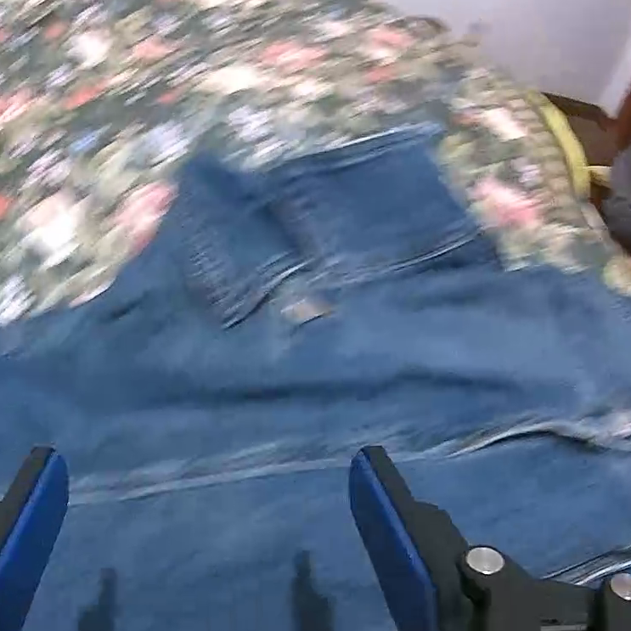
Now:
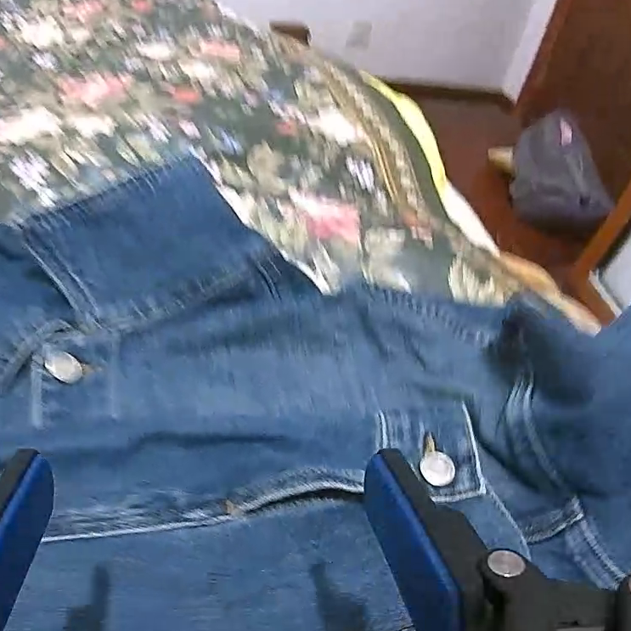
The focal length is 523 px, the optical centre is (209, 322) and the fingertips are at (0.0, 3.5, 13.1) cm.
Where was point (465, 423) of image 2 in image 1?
out of view
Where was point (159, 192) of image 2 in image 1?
[396, 156]
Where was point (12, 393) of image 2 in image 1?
[245, 328]
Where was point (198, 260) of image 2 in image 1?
[434, 223]
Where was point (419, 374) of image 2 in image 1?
[603, 347]
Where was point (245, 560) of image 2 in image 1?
[480, 488]
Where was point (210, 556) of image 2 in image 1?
[450, 484]
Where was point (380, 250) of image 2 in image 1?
[552, 242]
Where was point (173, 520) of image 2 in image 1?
[417, 452]
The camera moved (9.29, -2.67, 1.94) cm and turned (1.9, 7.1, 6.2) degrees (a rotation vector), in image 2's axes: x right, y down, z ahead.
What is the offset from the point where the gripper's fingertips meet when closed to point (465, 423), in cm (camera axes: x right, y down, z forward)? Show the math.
Match in image 1: out of view, so can't triangulate
Depth ~ 23.1 cm
Right of the camera ~ 12.5 cm
Down from the camera ~ 5.0 cm
Offset = (right, down, depth) - fingertips = (12.5, 5.0, 23.1) - (0.0, 3.5, 13.1) = (12.5, 1.5, 10.0) cm
Is that point where the fingertips would close? no
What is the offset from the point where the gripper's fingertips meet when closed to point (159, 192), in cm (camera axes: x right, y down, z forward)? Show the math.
Match in image 1: (396, 156)
Lens distortion: too large to triangulate
Depth ~ 28.8 cm
Right of the camera ~ -2.8 cm
Down from the camera ~ -7.4 cm
Offset = (right, down, depth) - fingertips = (-2.8, -7.4, 28.8) - (0.0, 3.5, 13.1) = (-2.8, -10.9, 15.7) cm
Is that point where the fingertips would close? no
